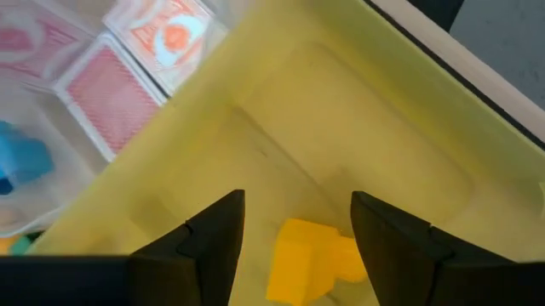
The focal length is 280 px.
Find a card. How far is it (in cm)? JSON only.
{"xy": [111, 96], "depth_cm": 21.3}
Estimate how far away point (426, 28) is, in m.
0.188
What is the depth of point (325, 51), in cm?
20.1
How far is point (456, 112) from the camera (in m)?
0.157
